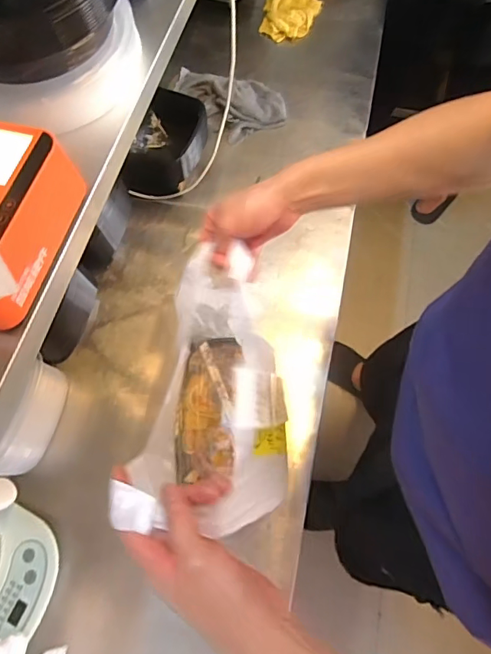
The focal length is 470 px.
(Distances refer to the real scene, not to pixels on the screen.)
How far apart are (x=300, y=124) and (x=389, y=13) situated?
1.102 feet

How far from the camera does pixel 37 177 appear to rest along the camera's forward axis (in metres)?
0.400

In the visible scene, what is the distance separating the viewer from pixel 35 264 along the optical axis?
42.0 cm

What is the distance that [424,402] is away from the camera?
0.452 meters

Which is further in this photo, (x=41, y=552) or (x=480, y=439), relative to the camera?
(x=41, y=552)

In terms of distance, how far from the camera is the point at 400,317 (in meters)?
1.445

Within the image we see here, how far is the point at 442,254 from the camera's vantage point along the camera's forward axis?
1.372 metres

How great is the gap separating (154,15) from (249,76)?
324 millimetres

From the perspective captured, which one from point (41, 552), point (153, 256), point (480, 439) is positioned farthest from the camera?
point (153, 256)

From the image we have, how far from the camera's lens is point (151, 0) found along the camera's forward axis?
55.0cm

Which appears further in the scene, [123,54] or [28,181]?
[123,54]

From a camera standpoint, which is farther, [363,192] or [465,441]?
[363,192]

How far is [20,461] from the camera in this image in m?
0.641

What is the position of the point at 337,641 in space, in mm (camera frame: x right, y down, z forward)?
(204, 670, 1301)

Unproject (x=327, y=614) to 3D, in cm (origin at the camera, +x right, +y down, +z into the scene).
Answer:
(19.2, 64.4, 135.4)

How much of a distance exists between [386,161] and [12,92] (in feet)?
1.303

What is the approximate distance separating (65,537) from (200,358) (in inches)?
14.34

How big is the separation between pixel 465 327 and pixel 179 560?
27.8cm

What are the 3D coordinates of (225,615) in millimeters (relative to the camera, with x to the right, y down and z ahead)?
(-16, 177, 369)

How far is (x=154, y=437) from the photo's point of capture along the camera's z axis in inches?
20.07

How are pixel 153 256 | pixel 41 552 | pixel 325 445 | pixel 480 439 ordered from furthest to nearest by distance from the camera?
pixel 325 445
pixel 153 256
pixel 41 552
pixel 480 439

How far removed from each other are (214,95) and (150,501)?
2.300ft

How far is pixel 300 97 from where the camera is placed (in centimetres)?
84.2
